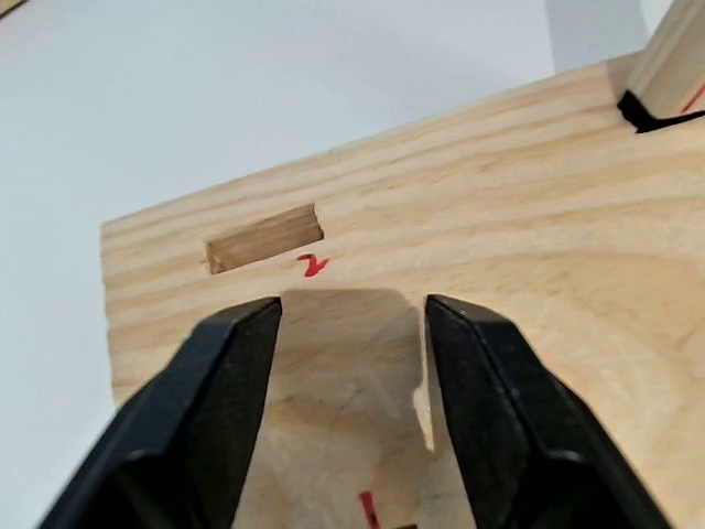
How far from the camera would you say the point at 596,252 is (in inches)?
3.81

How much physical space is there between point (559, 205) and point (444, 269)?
39mm

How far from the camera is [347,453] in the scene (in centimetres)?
9.3

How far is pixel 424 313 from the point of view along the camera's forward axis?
0.335 feet

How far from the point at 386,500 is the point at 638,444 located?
0.064 m

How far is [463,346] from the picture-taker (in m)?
0.074

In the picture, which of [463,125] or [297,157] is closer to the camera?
[463,125]

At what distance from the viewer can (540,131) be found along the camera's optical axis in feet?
0.356

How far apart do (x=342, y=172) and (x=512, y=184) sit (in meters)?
0.056

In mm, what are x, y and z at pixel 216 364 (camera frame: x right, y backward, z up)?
(-25, -63, -15)

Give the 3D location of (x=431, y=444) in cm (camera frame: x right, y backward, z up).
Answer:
(2.1, -9.1, -4.3)

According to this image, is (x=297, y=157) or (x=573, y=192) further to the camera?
(x=297, y=157)

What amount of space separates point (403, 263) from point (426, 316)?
0.018 m

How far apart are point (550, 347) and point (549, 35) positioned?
5.41 inches

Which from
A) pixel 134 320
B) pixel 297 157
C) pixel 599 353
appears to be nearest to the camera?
pixel 599 353

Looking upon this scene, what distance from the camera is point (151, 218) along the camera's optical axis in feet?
0.399

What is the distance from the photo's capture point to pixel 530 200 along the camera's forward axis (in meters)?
0.105

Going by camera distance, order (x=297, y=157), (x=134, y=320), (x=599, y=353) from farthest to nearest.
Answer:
(x=297, y=157) → (x=134, y=320) → (x=599, y=353)

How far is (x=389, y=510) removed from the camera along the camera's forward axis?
0.285 feet

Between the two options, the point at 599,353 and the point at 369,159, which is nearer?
the point at 599,353

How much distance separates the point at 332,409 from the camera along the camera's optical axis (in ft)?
0.317

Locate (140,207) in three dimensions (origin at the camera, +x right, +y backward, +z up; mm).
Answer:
(-89, -141, 32)
